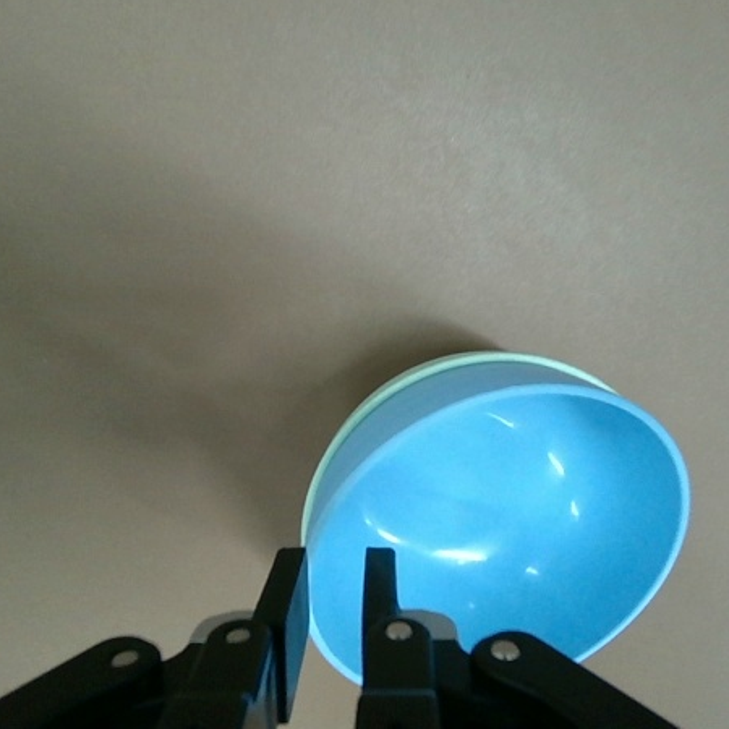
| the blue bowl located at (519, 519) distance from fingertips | 12.1 cm. |
